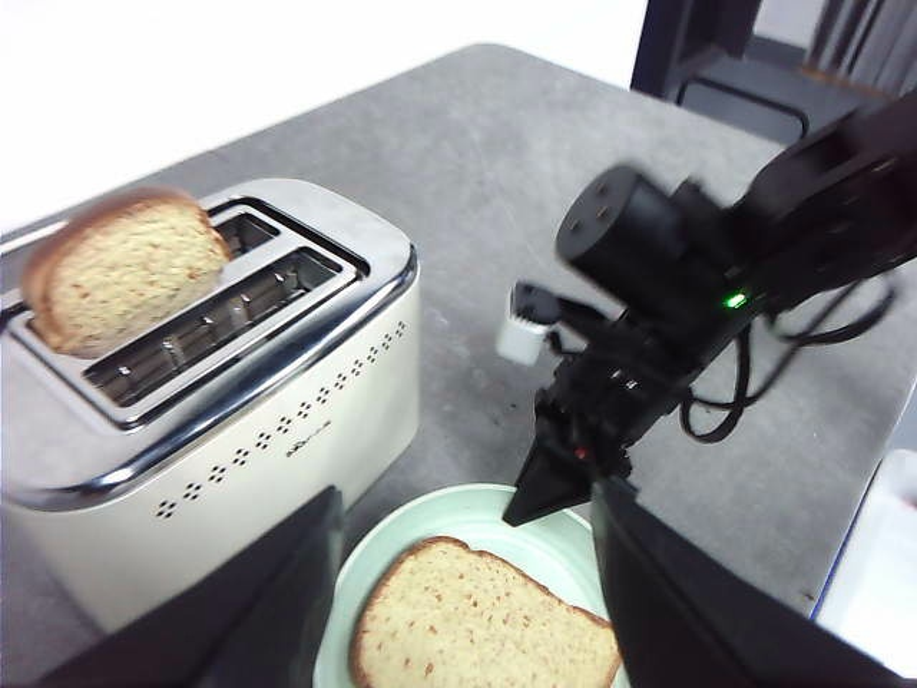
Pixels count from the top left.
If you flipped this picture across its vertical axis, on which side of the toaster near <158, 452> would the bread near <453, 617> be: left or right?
left
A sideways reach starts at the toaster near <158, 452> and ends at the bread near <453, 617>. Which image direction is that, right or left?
right
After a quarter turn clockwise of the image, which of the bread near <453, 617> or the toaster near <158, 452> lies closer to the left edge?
the bread
